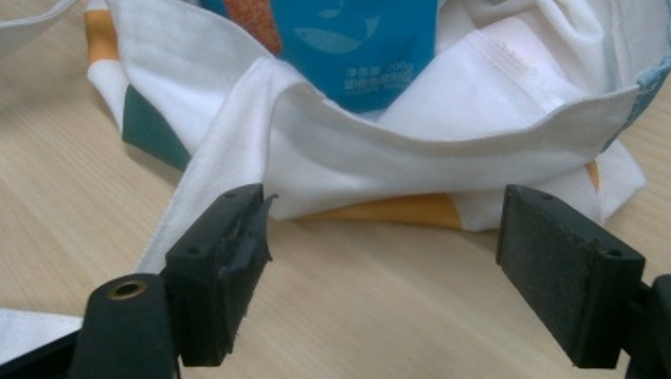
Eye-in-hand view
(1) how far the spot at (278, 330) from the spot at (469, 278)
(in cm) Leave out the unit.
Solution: 8.2
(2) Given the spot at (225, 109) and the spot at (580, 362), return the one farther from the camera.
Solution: spot at (225, 109)
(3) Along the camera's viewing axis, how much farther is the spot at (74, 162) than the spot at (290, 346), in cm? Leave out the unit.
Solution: 6.4
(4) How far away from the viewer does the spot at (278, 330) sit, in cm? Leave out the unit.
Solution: 15.5
